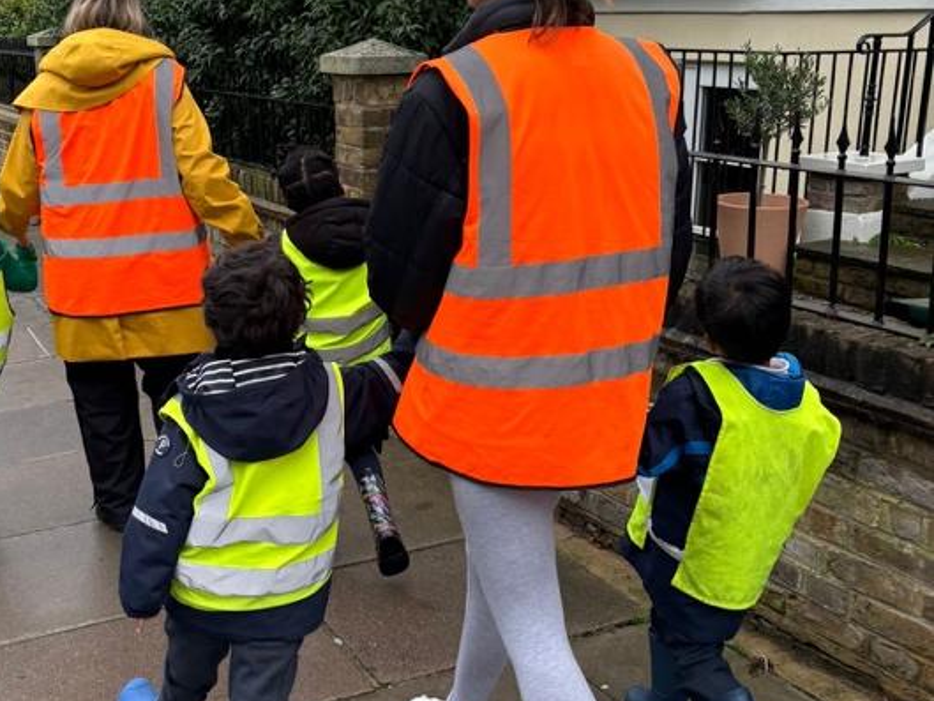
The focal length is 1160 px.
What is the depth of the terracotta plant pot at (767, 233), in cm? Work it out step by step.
Endpoints: (715, 231), (801, 231)
True span ≈ 30.3 cm
Apparent span = 801 - 715 = 86 px
Distance from the camera = focal length * true span / apparent span = 1160 * 30.3 / 86 = 408.7 cm
